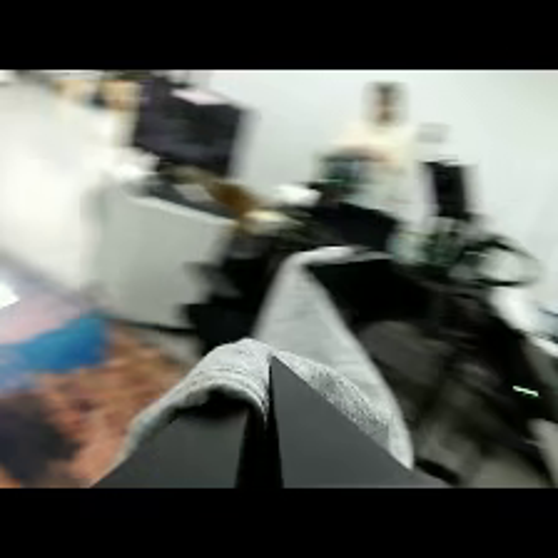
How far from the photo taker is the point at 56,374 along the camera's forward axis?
1.061 meters

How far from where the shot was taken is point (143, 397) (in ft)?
3.675

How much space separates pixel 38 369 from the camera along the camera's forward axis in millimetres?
1052

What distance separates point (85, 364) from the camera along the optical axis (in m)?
1.126

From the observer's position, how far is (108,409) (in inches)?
41.11

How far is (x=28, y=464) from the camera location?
853 millimetres

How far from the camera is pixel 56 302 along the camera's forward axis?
4.195 feet

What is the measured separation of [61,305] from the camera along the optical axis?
4.197ft

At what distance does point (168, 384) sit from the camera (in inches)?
47.16
